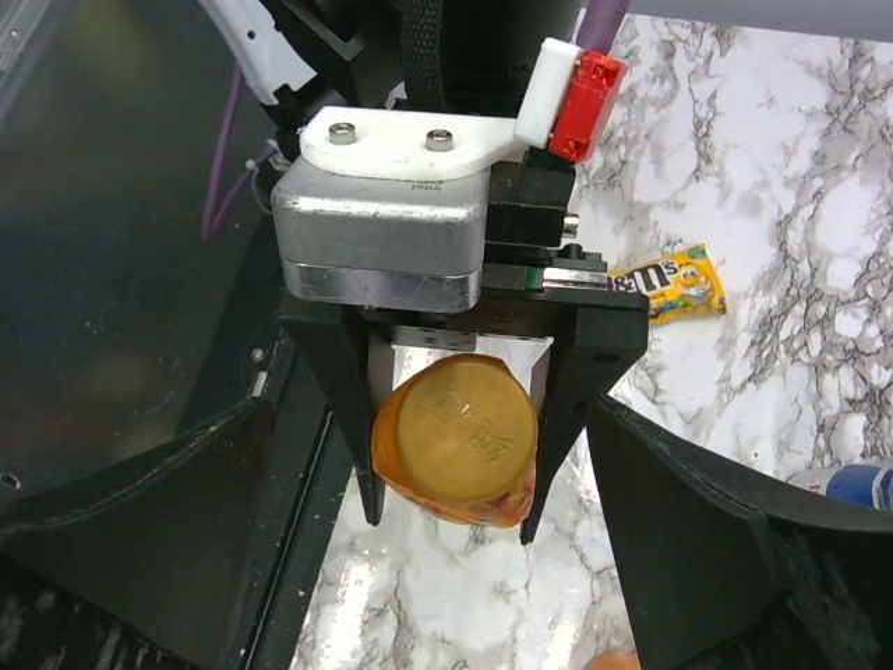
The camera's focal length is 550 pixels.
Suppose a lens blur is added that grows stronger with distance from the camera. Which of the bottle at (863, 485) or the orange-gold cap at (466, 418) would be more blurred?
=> The bottle.
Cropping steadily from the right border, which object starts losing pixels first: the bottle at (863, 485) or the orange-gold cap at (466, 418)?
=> The bottle.
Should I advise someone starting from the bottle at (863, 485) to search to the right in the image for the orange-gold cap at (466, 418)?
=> No.
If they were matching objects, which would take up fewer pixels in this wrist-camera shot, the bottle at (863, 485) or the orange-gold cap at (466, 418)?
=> The bottle.
